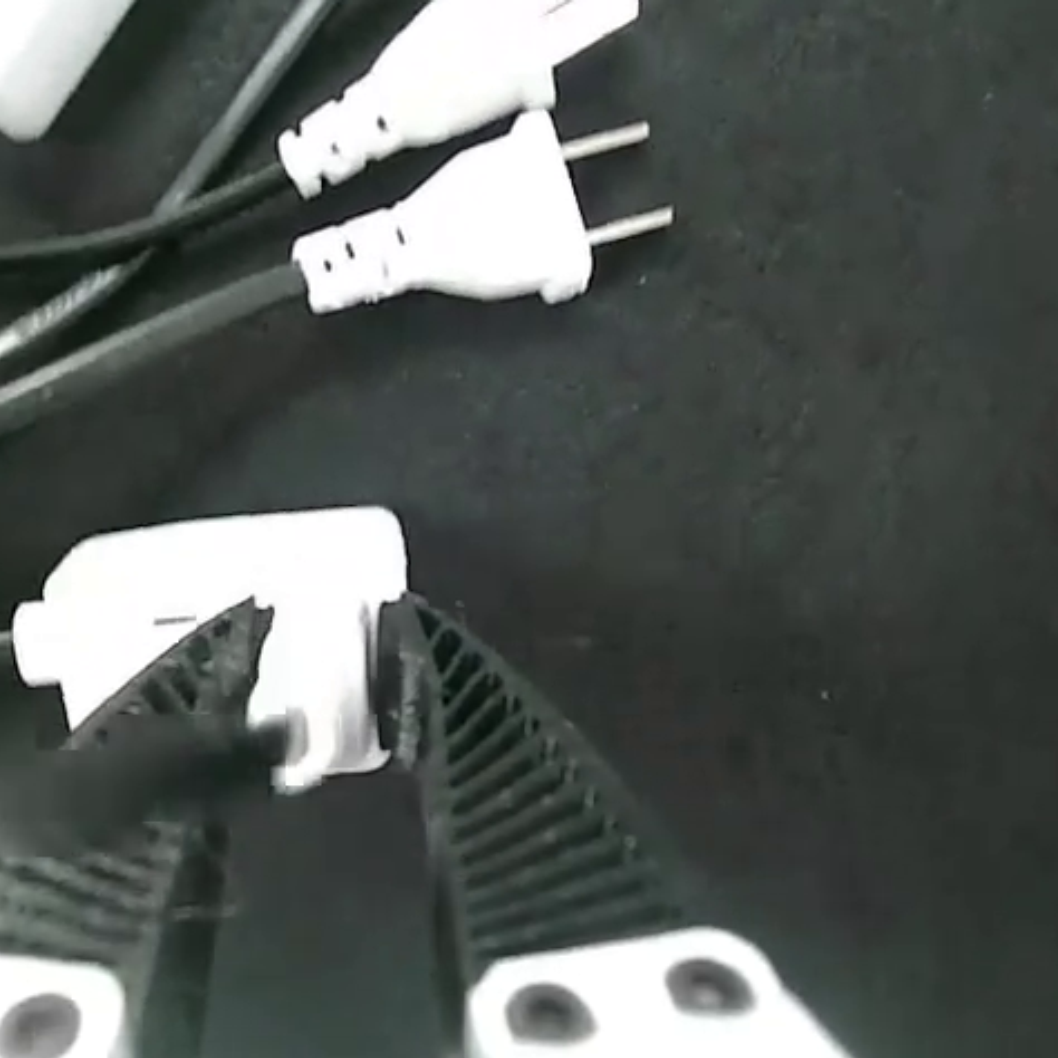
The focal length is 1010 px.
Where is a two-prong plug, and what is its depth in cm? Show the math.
Pixel: (449, 244)
Edges: (439, 167), (512, 298)
Span in pixels = √((512 − 439)² + (298 − 167)²) = 150 px
True span ≈ 1.8 cm
Distance from the camera = focal length × true span / span in pixels = 1010 × 1.8 / 150 = 12.1 cm
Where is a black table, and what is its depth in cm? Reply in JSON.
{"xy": [840, 447], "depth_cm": 12.7}
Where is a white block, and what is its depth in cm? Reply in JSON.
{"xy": [181, 599], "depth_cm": 13.3}
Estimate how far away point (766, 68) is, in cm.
11.9
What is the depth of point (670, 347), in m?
0.13
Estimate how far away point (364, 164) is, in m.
0.12
